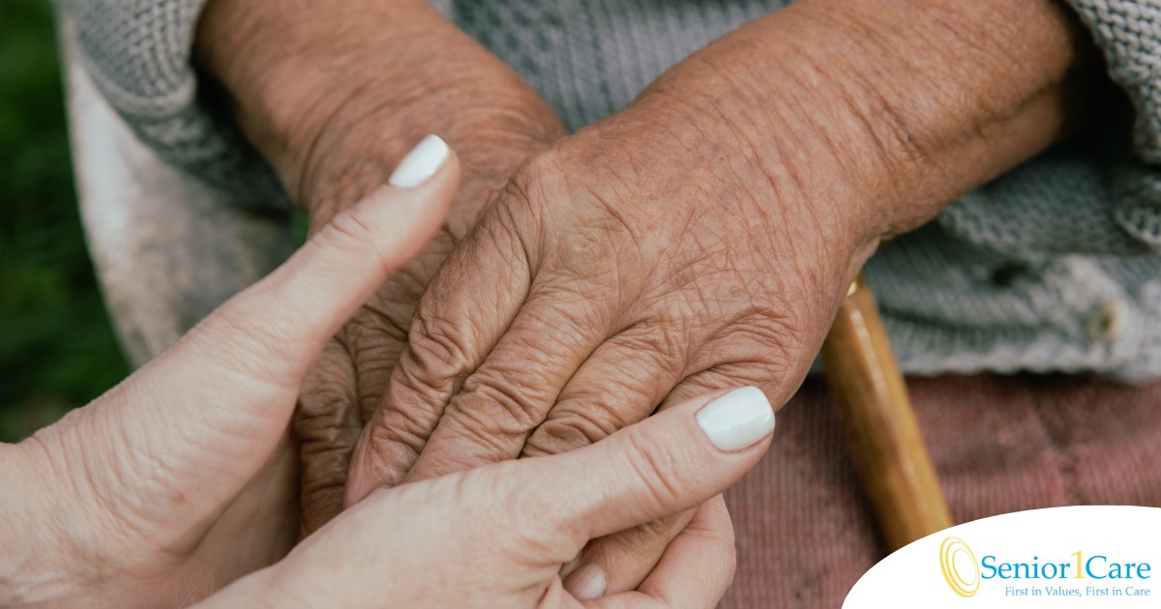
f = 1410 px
**Question:** Of pixel (195, 145) and pixel (808, 208), which lies nearer to the camera?
**Answer:** pixel (808, 208)

**Question:** What is the Euclidean distance between the wooden cane at (882, 422) and pixel (596, 390)?
**Answer:** 0.115 metres

**Question:** Going by depth from the camera, is the wooden cane the nearer one relative to pixel (596, 390)? Answer yes or no.
**Answer:** no

**Question:** What's the z-distance of pixel (329, 66) from the camera?
**Answer:** 0.477 metres

**Question:** How far off is pixel (329, 66) from pixel (195, 145)?
**Answer:** 0.066 metres

